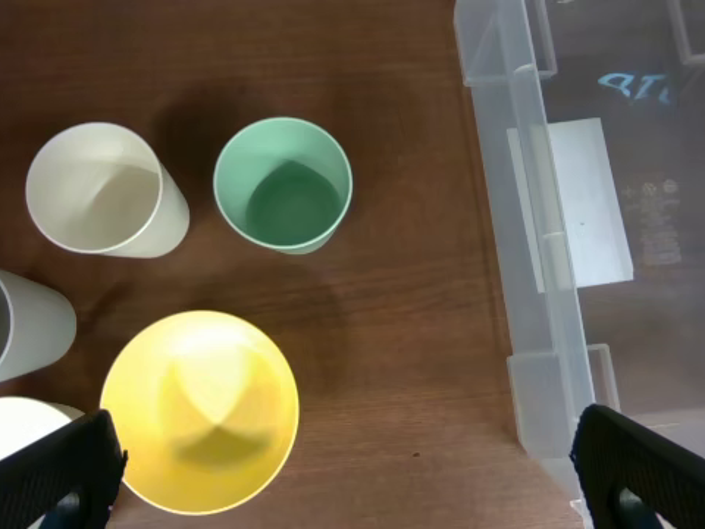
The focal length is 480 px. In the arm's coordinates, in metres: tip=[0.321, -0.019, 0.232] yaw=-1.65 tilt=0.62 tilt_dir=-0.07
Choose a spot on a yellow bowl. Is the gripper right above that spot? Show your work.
Yellow bowl: pixel (199, 388)
Going straight down, the gripper lands at: (352, 372)
Offset right in the picture ≈ -0.107 m
Offset up in the picture ≈ -0.013 m
Picture right, in the arm's axes = (cos(yaw), sin(yaw)) = (cos(-1.65), sin(-1.65)) = (-0.079, -0.997)
Picture up, in the arm's axes = (-sin(yaw), cos(yaw)) = (0.997, -0.079)
Move = offset right × picture right + offset up × picture up = -0.107 × (-0.079, -0.997) + (-0.013) × (0.997, -0.079) = (-0.005, 0.108) m
Goal = tip + move = (0.321, -0.019) + (-0.005, 0.108) = (0.316, 0.089) m
Length of the move = √((-0.005)² + 0.108²) = 0.108 m
Lined up (within 0.02 m)? 0.108 ≥ 0.02, so no
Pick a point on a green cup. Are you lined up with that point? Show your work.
Green cup: pixel (284, 168)
Going straight down, the gripper lands at: (352, 372)
Offset right in the picture ≈ -0.049 m
Offset up in the picture ≈ 0.141 m
Picture right, in the arm's axes = (cos(yaw), sin(yaw)) = (cos(-1.65), sin(-1.65)) = (-0.079, -0.997)
Picture up, in the arm's axes = (-sin(yaw), cos(yaw)) = (0.997, -0.079)
Move = offset right × picture right + offset up × picture up = -0.049 × (-0.079, -0.997) + 0.141 × (0.997, -0.079) = (0.144, 0.038) m
Goal = tip + move = (0.321, -0.019) + (0.144, 0.038) = (0.465, 0.019) m
Length of the move = √(0.144² + 0.038²) = 0.149 m
Lined up (within 0.02 m)? 0.149 ≥ 0.02, so no
